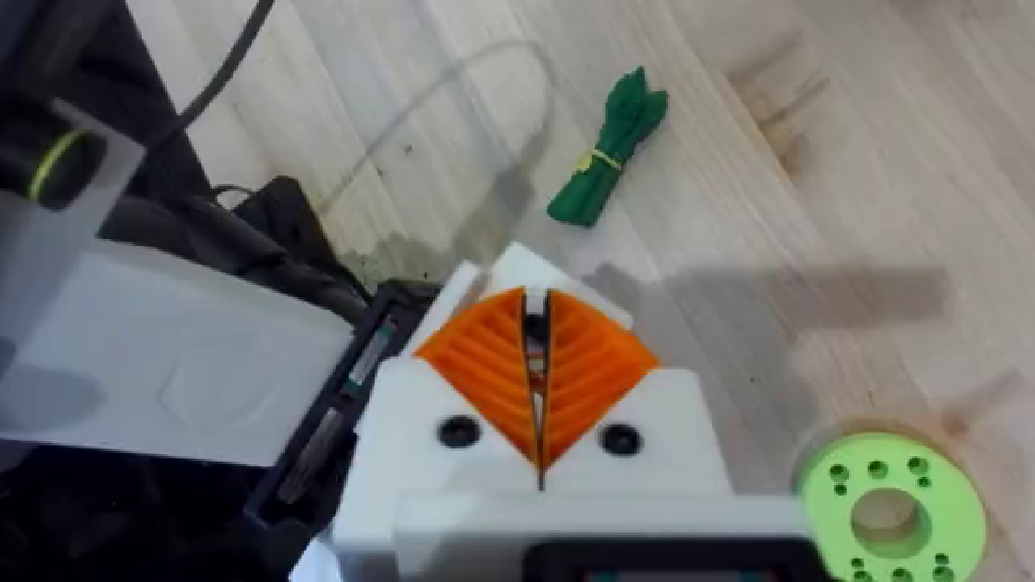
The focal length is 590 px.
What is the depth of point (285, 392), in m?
0.194
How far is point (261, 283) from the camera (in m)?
0.218
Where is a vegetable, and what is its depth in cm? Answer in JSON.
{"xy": [610, 147], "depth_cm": 35.3}
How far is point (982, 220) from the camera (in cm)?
31.9
